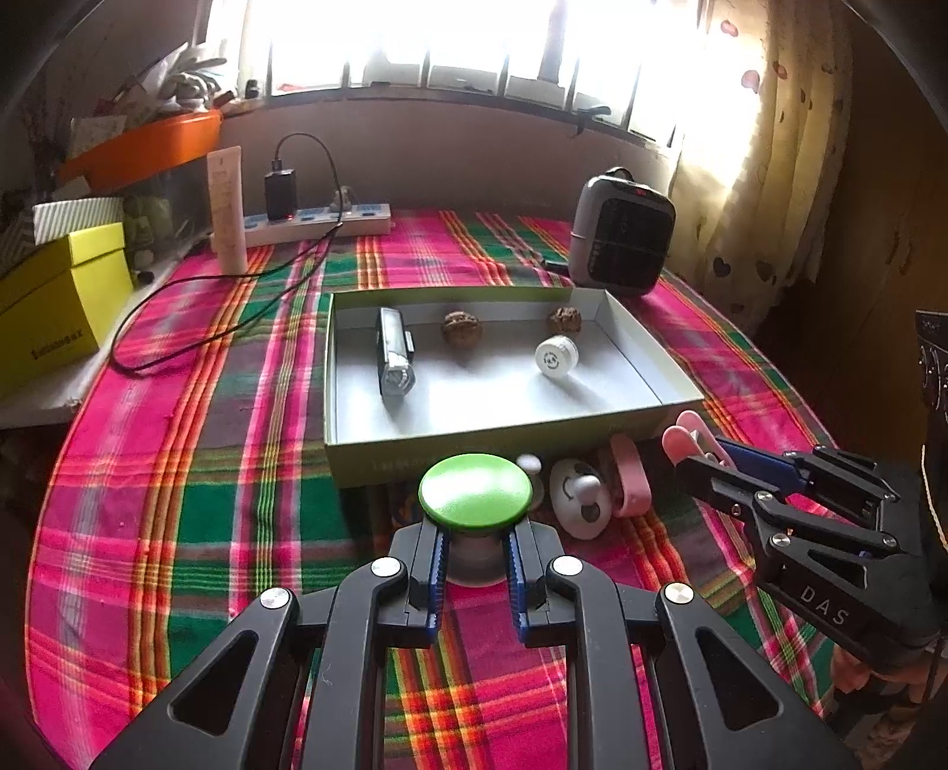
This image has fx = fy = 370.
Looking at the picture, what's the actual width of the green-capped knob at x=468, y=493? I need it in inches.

Close to 1.3 inches.

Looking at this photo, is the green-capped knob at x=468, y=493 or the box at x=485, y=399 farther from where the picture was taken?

The box is the farther one.

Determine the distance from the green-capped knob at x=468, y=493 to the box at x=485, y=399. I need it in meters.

About 0.139 meters apart.

